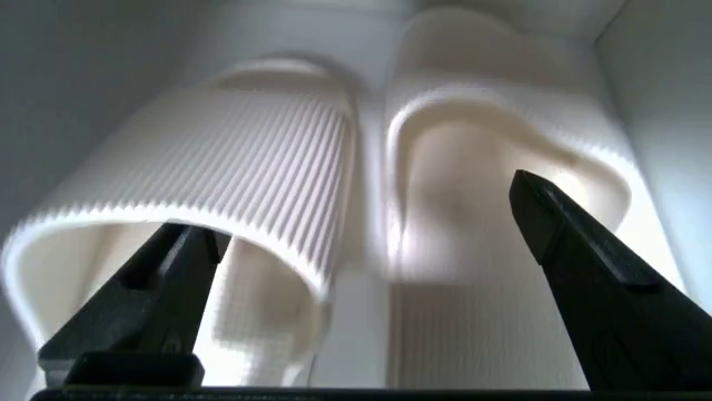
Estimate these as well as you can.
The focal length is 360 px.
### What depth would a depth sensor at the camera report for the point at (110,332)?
65 millimetres

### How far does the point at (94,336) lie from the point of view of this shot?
64 millimetres

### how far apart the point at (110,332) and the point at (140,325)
5 millimetres

